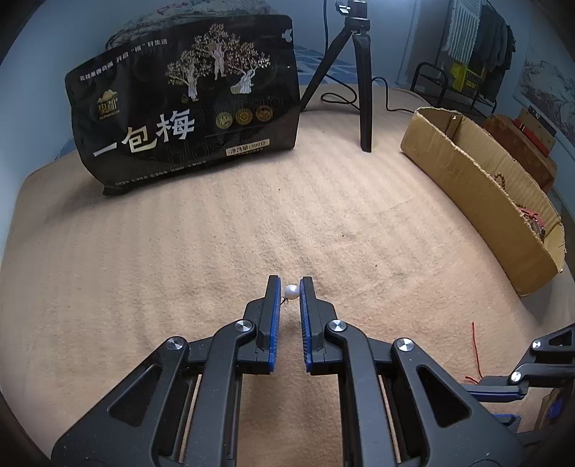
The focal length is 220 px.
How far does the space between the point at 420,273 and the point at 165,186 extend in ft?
0.804

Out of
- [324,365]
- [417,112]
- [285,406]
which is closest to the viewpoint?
[324,365]

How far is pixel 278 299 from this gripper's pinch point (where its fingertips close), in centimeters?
2.9

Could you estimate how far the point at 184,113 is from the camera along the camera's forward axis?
0.171 metres

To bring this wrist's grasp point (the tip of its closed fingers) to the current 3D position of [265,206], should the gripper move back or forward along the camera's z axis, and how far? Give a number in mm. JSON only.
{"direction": "forward", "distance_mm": 56}

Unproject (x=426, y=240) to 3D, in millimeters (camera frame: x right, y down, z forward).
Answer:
(125, 12, 172)

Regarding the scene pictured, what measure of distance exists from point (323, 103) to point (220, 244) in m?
0.307

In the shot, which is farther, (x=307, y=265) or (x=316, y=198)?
(x=316, y=198)

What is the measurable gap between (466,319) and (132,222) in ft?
0.990

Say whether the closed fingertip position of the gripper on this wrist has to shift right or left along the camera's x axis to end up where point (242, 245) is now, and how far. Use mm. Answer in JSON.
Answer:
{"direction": "left", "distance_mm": 33}

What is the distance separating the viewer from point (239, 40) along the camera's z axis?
0.144 metres

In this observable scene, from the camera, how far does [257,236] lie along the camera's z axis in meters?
0.167

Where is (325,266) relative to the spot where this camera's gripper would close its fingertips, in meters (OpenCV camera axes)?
(0.026, -0.007, 0.024)

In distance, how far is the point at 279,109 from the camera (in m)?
0.197

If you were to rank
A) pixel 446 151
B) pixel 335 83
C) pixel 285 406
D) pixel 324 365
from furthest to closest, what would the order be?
pixel 335 83 → pixel 446 151 → pixel 285 406 → pixel 324 365

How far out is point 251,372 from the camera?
0.066 m

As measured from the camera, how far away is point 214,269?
0.486 feet

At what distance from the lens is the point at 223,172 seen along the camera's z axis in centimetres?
21.1

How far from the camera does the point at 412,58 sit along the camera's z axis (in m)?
1.381

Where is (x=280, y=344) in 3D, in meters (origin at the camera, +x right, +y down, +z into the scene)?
(-0.005, 0.071, 0.121)

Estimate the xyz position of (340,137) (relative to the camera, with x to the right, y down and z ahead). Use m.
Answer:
(0.067, -0.115, 0.266)

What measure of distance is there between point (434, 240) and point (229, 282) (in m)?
0.178

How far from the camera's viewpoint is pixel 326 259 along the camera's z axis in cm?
15.8

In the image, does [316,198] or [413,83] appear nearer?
[316,198]

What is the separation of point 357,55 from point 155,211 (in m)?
0.282

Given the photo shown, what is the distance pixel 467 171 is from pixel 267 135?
21.2 centimetres

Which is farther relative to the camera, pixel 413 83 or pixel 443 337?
pixel 413 83
